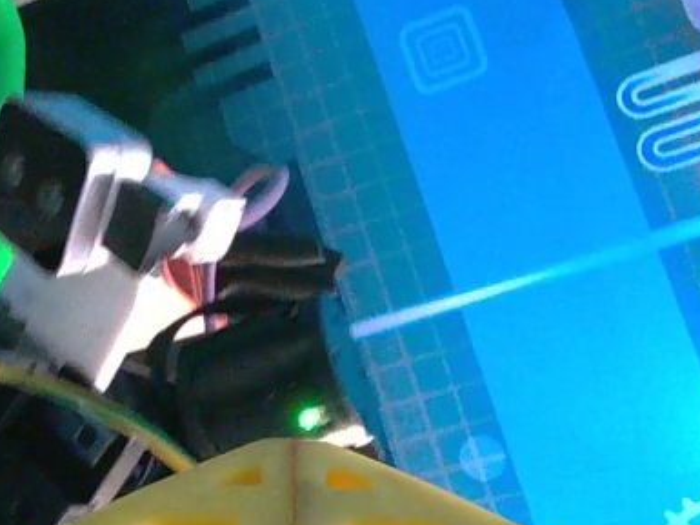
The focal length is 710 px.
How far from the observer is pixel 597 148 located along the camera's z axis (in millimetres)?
692

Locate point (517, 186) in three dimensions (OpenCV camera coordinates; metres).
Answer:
(0.162, -0.075, 0.705)

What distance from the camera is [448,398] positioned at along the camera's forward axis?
0.721 meters

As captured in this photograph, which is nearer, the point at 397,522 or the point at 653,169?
the point at 397,522

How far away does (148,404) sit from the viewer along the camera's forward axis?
0.823 ft

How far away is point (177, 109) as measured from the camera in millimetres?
763

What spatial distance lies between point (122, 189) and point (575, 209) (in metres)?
0.583

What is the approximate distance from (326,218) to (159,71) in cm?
25.3

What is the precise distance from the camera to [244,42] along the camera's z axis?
0.748 meters

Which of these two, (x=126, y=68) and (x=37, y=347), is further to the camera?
(x=126, y=68)

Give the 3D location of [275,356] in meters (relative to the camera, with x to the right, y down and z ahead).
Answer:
(-0.026, 0.032, 0.245)

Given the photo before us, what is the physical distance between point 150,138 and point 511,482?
1.700 ft

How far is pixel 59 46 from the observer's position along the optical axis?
0.787 meters

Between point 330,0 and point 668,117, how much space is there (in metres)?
0.350

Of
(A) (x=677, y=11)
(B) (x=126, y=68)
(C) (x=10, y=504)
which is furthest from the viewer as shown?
(B) (x=126, y=68)

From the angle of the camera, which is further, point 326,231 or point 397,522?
point 326,231

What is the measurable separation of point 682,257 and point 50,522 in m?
0.638

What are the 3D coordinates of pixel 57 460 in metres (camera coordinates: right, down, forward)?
(-0.077, 0.052, 0.183)

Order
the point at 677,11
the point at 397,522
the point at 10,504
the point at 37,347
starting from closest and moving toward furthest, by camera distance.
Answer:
1. the point at 397,522
2. the point at 10,504
3. the point at 37,347
4. the point at 677,11

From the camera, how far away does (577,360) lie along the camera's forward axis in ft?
2.298

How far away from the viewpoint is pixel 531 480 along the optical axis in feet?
2.331

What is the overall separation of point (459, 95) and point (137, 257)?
57.4 centimetres

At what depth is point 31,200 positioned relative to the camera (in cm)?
18.7
